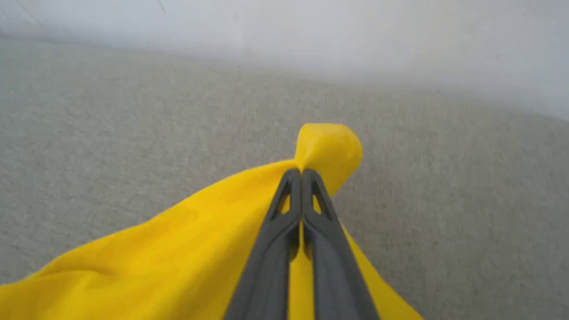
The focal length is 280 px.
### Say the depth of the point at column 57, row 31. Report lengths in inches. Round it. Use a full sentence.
The point at column 57, row 31 appears at a camera distance of 18 inches.

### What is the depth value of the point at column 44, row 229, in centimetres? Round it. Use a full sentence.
The distance between the lens and the point at column 44, row 229 is 21 centimetres.

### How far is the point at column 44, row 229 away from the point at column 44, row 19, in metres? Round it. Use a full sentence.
Taking depth into account, the point at column 44, row 229 and the point at column 44, row 19 are 0.42 metres apart.

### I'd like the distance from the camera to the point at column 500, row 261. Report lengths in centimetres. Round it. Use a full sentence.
The point at column 500, row 261 is at a depth of 20 centimetres.

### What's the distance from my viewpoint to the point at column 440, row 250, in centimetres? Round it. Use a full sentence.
Along the camera's viewing axis, the point at column 440, row 250 is 20 centimetres out.

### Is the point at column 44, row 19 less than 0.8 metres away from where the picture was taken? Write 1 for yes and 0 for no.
1

